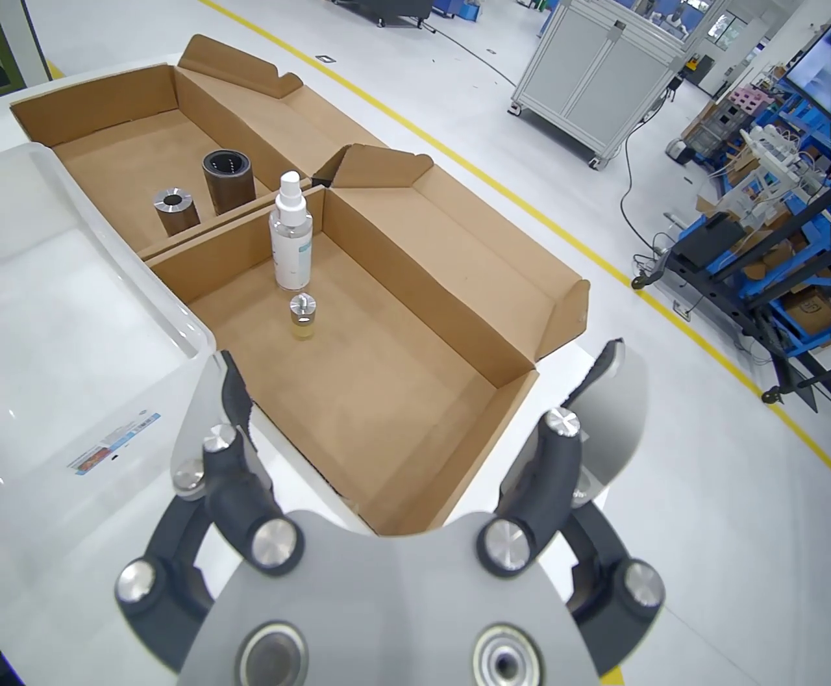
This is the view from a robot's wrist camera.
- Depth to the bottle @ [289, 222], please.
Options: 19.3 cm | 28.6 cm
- 28.6 cm
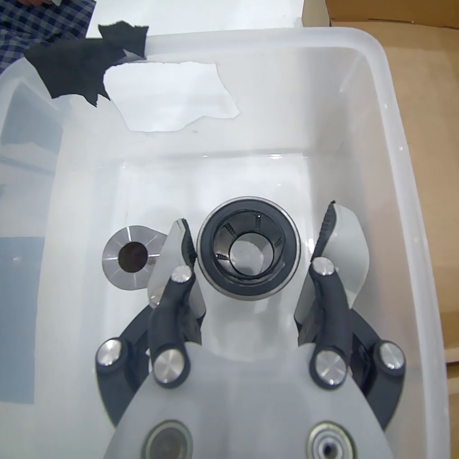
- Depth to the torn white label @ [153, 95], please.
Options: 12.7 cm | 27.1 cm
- 12.7 cm
